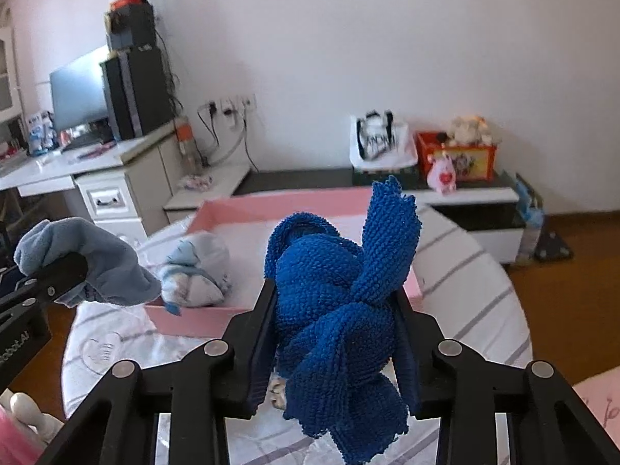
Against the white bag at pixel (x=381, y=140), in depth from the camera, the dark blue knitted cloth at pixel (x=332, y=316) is closer.
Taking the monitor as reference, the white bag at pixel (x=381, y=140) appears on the right side in the photo.
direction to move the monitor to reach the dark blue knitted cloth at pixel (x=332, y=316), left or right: right
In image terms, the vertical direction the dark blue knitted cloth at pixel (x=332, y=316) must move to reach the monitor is up.
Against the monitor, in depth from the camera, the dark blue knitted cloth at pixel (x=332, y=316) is closer.
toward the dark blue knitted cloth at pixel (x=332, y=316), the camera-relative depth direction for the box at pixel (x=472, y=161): closer
